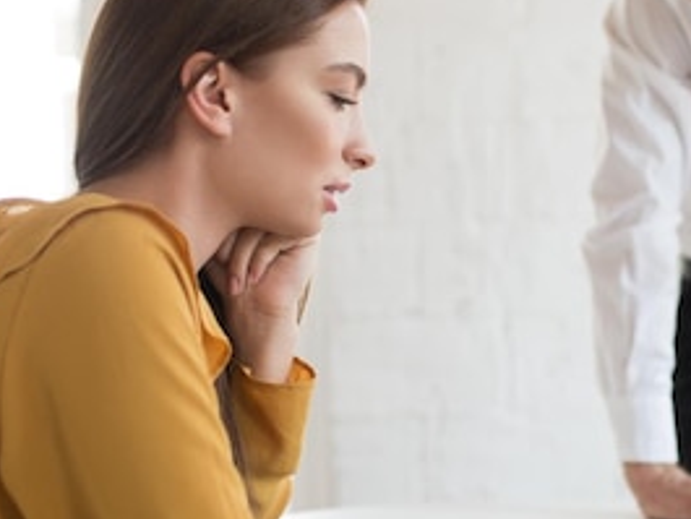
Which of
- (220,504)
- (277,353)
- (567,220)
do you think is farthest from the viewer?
(567,220)

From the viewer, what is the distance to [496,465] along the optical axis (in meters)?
2.93

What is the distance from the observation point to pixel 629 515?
1.73 m

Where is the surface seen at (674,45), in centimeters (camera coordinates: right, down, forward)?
(44, -29, 203)

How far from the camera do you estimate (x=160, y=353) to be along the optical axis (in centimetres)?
99

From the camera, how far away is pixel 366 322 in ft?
9.71

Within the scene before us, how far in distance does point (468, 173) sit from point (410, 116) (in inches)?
6.0

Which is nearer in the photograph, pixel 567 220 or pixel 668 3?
pixel 668 3

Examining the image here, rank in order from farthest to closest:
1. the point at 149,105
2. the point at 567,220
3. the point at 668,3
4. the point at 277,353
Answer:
the point at 567,220, the point at 668,3, the point at 277,353, the point at 149,105

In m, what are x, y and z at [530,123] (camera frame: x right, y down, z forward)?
(0.35, -0.26, 2.92)

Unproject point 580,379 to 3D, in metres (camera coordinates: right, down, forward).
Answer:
(0.45, 0.23, 2.93)

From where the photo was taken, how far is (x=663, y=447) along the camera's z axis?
6.00 feet

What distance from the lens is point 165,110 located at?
1190mm

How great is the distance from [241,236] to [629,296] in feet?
2.35

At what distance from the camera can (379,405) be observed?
296cm

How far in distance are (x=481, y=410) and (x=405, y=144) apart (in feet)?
1.72

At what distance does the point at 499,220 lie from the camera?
2933mm

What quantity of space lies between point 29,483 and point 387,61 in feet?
6.64

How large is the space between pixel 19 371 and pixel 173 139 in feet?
0.87

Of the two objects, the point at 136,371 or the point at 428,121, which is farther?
the point at 428,121

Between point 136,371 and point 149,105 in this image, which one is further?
point 149,105

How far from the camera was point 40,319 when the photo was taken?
3.30 feet

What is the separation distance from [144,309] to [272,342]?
16.2 inches
